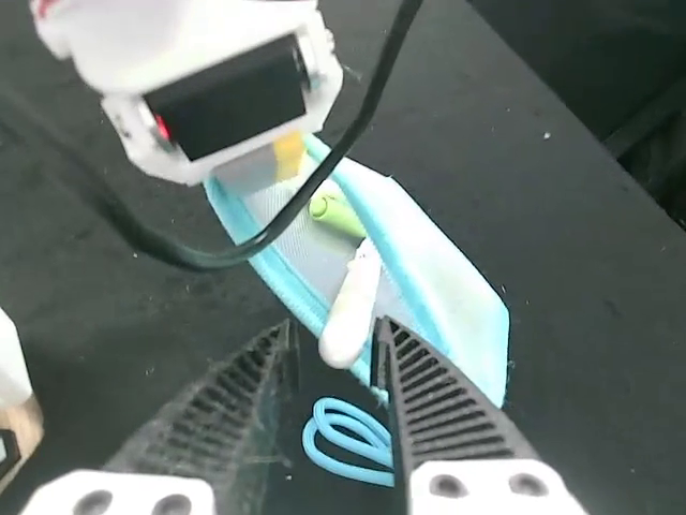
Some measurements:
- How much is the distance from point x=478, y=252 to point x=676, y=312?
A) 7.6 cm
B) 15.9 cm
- B)
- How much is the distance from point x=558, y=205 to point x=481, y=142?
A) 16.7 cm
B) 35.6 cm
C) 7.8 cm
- C)
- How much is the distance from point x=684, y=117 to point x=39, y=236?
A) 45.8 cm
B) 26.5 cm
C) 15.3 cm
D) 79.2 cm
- D)
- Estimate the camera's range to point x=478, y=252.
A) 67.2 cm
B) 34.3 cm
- B)
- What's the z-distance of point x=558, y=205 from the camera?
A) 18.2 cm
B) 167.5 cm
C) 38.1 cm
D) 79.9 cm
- C)
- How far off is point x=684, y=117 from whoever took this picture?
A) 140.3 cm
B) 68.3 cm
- B)
